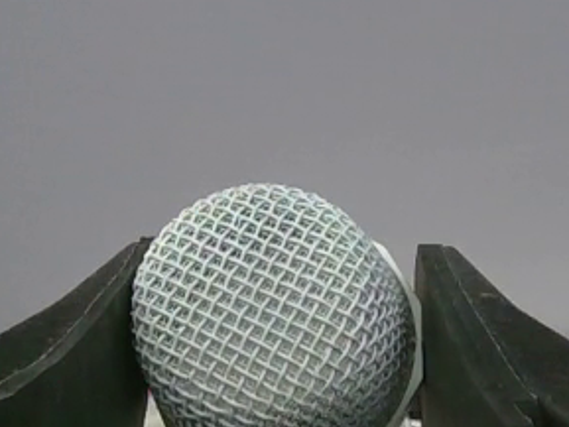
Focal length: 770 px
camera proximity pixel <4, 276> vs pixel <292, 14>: pixel <292, 14>
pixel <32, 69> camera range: 42.5 centimeters
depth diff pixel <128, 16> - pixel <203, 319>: 27.5 centimeters
